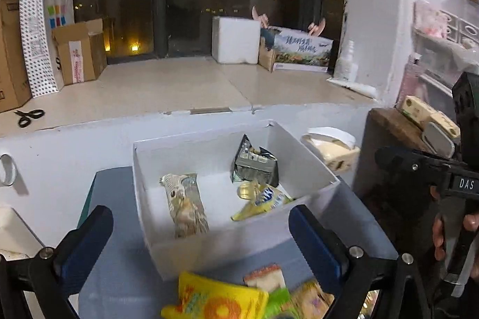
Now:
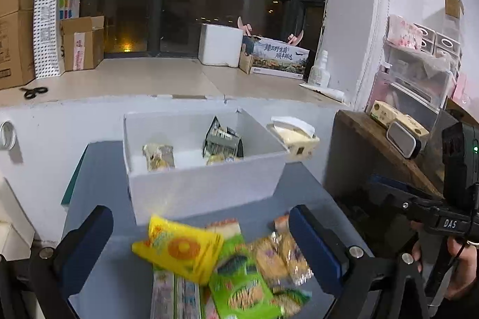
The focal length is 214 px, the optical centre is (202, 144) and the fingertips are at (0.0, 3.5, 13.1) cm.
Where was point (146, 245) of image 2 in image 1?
[178, 310]
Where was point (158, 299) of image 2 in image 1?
out of view
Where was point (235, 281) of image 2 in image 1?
out of view
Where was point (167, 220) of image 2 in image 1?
[199, 275]
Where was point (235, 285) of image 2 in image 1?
out of view
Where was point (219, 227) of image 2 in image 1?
[260, 278]
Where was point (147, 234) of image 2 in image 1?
[177, 295]
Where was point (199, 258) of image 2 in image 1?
out of view
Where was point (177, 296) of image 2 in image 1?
out of view
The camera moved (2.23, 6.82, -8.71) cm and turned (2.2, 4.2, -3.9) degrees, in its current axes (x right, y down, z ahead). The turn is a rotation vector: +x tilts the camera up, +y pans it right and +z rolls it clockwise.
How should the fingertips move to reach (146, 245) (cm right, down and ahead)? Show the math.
Same point in image 1: (178, 310)
Lens distortion: too large to triangulate
Depth: about 29.0 cm
Right of the camera: about -8.5 cm
Down from the camera: about 15.3 cm
From the fingertips = (right, down, depth) - fingertips = (-8.5, 15.3, 29.0) - (0.0, 3.5, 13.1) = (-8.5, 11.8, 15.9) cm
If I closed now, would that point be between the fingertips? no
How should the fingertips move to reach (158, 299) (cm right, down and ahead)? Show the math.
Same point in image 1: out of view, so can't triangulate
Depth: about 21.7 cm
Right of the camera: about -5.6 cm
Down from the camera: about 19.9 cm
From the fingertips = (right, down, depth) - fingertips = (-5.6, 19.9, 21.7) - (0.0, 3.5, 13.1) = (-5.6, 16.4, 8.6) cm
If I closed now, would that point be between the fingertips? no
